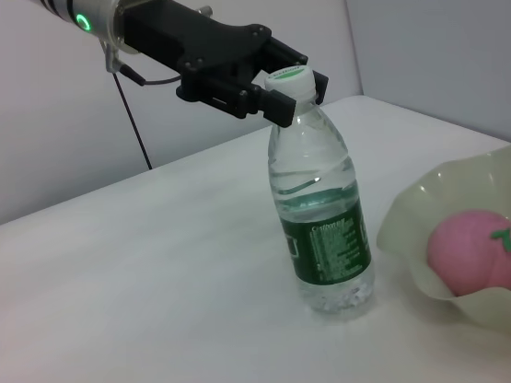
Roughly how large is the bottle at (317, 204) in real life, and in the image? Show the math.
Physical size ≈ 18.3 cm
Endpoints: (291, 68), (338, 312)
Size in the image = √((338 − 291)² + (312 − 68)²) = 248 px
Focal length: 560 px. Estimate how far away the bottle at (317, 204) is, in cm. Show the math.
Depth = focal length × physical size / size in the image = 560 × 18.3 / 248 = 41.3 cm
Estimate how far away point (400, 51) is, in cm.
74.0
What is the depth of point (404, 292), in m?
0.429
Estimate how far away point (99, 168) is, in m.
0.832
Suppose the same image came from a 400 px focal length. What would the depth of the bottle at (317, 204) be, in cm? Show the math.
Depth = focal length × physical size / size in the image = 400 × 18.3 / 248 = 29.5 cm
